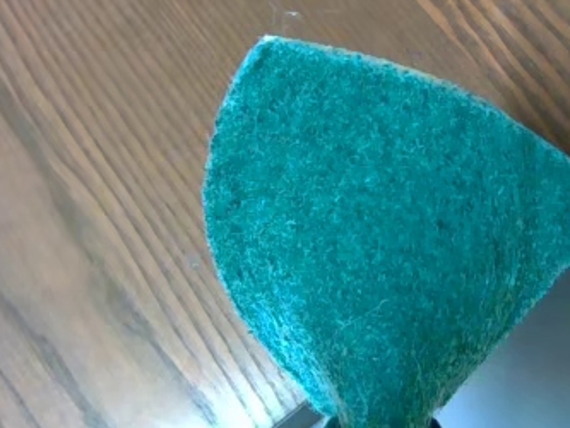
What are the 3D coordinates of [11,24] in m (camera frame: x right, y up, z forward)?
(-0.132, 0.093, 0.307)

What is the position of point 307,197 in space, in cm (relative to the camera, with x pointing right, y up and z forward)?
(0.4, 0.2, 8.6)

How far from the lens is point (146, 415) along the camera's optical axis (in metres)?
0.246

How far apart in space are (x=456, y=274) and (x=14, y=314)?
24.4 centimetres

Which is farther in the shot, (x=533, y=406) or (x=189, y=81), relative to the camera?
(x=189, y=81)

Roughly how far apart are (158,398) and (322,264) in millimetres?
187

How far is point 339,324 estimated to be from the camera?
8.1 centimetres

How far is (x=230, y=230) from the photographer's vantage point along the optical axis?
0.090m

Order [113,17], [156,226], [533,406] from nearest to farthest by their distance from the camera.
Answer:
[533,406] < [156,226] < [113,17]

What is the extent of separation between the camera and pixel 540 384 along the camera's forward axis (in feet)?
0.666

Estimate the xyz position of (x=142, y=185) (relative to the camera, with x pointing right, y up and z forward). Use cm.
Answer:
(-6.3, 1.2, 26.9)

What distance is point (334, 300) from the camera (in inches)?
3.23

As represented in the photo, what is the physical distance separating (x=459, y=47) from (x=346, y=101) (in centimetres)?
17.9

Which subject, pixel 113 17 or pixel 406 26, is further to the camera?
pixel 113 17

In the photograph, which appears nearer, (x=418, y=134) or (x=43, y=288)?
(x=418, y=134)

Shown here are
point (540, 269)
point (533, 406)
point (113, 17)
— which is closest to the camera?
point (540, 269)

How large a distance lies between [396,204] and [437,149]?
0.43 inches

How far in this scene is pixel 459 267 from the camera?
3.15 inches

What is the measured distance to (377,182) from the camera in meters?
0.084

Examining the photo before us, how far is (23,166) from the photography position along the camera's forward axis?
288mm

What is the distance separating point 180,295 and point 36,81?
0.130m

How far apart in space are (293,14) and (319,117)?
0.640 ft

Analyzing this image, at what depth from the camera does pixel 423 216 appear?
8.2 centimetres
